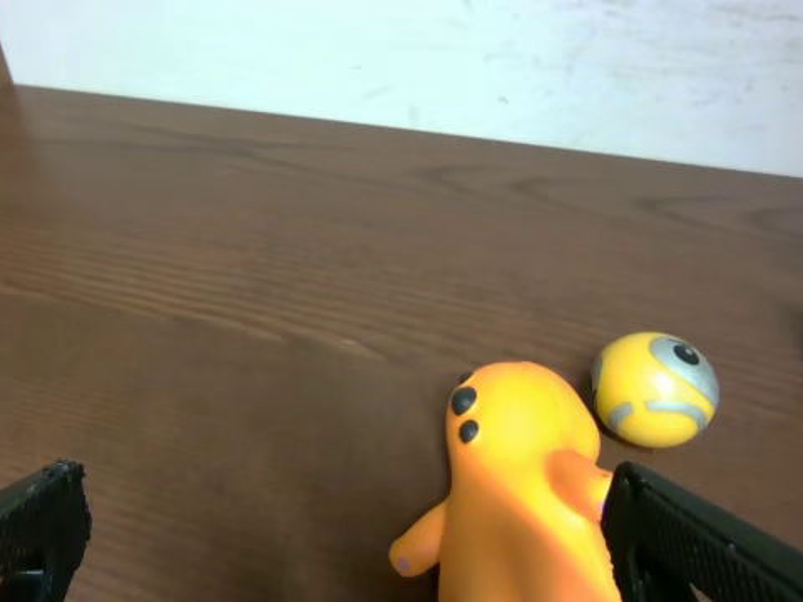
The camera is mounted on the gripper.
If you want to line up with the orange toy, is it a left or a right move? right
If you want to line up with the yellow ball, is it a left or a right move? right
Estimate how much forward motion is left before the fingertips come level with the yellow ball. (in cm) 14.3 centimeters
